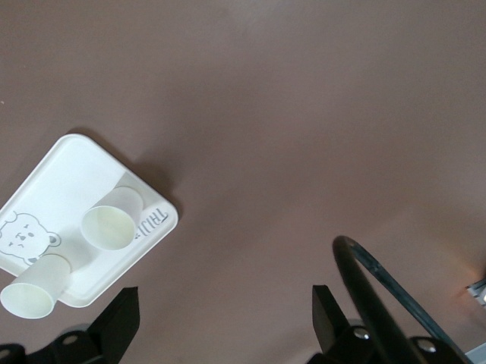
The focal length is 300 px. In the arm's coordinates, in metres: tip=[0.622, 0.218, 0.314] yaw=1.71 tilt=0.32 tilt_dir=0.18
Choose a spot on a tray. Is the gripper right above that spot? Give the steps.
Tray: at (68, 171)
Going straight down, the gripper lands at: (231, 135)
Offset right in the image ≈ -0.255 m
Offset up in the image ≈ -0.048 m
Image right, in the arm's axes = (cos(yaw), sin(yaw)) = (cos(1.71), sin(1.71)) = (-0.139, 0.990)
Image up, in the arm's axes = (-sin(yaw), cos(yaw)) = (-0.990, -0.139)
Move = offset right × image right + offset up × image up = -0.255 × (-0.139, 0.990) + (-0.048) × (-0.990, -0.139) = (0.083, -0.246) m
New position = tip + move = (0.622, 0.218) + (0.083, -0.246) = (0.705, -0.028) m
Length of the move = √(0.083² + (-0.246)²) = 0.260 m
Lined up (within 0.02 m)? 0.260 ≥ 0.02, so no
